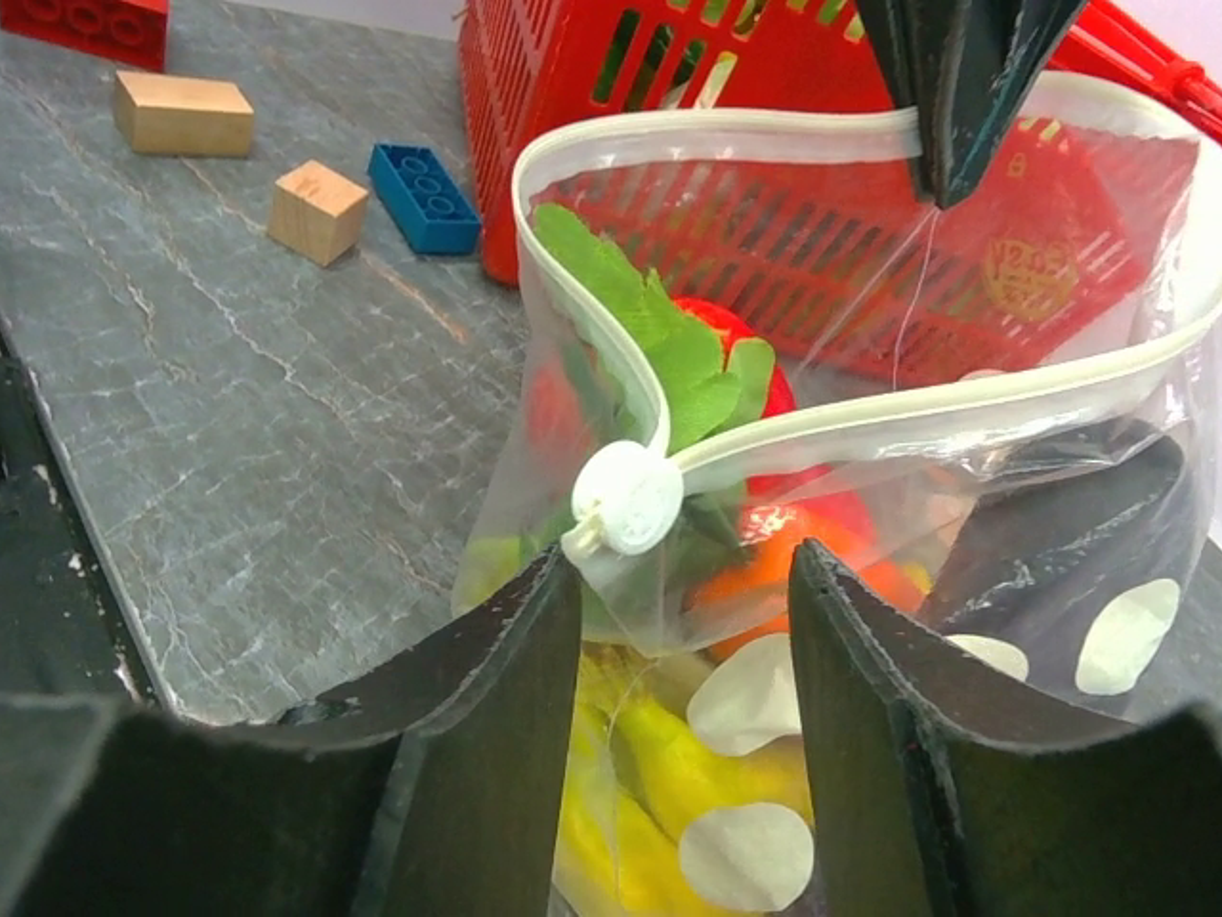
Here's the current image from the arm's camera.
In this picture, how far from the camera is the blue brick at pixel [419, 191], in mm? 414 mm
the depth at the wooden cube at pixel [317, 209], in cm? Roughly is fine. 36 cm
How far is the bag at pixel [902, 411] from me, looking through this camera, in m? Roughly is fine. 0.13 m
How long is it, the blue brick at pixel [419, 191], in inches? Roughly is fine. 3 in
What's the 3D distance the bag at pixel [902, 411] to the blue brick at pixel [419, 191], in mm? 352 mm
